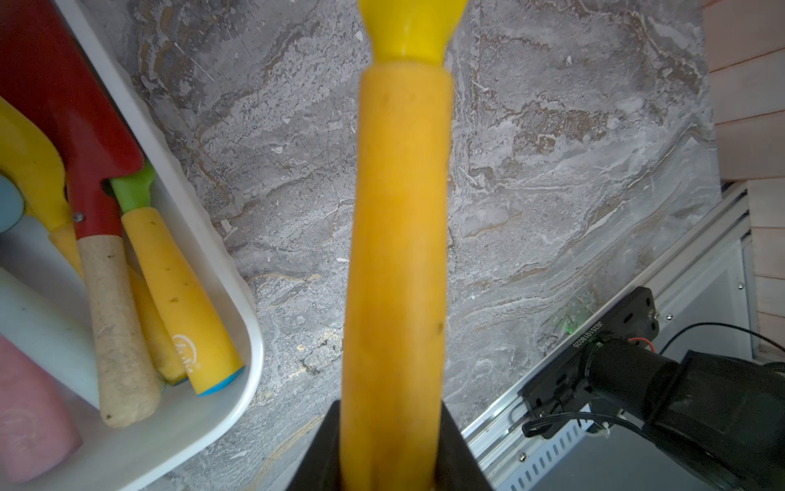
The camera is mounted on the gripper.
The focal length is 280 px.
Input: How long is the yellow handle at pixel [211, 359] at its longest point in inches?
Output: about 3.9in
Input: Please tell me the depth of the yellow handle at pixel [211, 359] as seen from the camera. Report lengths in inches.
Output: about 5.7in
